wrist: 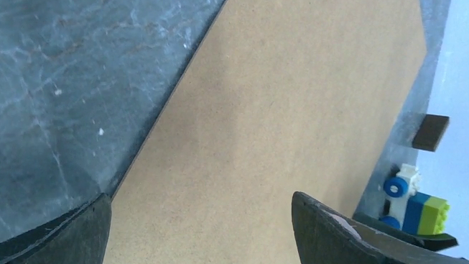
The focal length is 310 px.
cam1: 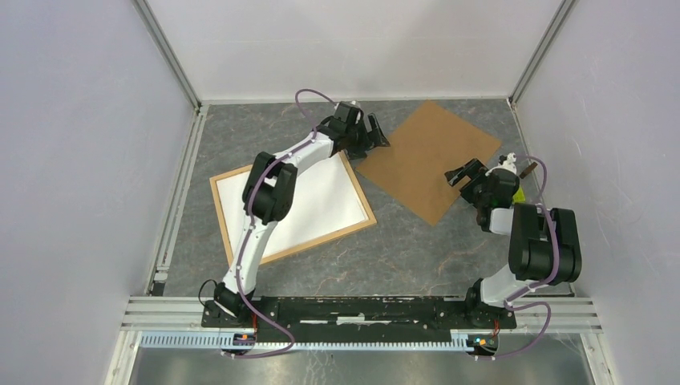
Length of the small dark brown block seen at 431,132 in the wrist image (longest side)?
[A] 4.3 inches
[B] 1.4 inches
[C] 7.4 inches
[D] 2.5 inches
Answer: [D]
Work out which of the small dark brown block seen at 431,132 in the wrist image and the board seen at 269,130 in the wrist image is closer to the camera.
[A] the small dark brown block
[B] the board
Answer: [B]
